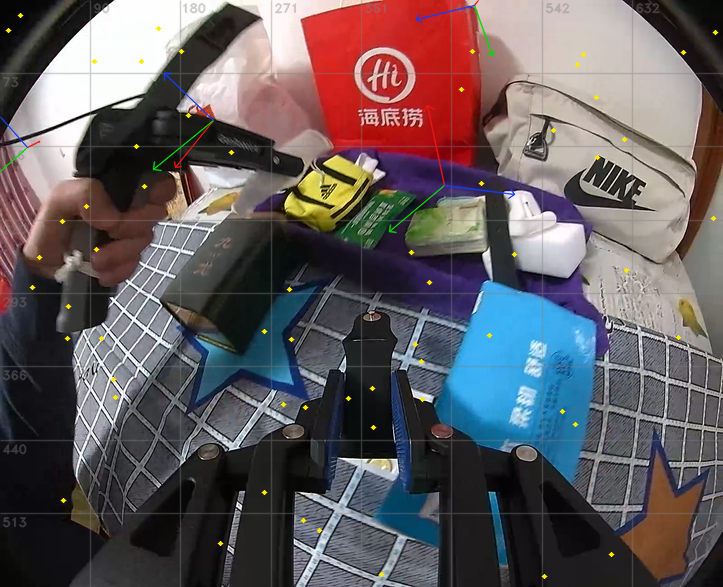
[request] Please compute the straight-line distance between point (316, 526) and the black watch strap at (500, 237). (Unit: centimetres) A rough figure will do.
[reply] 26 cm
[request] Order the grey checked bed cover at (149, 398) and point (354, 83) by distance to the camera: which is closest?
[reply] the grey checked bed cover at (149, 398)
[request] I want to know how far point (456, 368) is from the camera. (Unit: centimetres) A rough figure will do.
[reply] 14 cm
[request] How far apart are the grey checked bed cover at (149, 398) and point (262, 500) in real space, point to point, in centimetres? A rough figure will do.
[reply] 24 cm
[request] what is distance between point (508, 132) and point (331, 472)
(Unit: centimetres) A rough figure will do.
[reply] 41 cm
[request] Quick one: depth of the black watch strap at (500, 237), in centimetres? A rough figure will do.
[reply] 22 cm
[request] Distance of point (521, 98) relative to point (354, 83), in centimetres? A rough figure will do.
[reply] 23 cm
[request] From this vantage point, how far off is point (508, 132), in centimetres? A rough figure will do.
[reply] 29 cm
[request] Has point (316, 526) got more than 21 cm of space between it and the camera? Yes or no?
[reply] no
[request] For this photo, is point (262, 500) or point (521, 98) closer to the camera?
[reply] point (262, 500)
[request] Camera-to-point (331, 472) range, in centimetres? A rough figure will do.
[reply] 7 cm
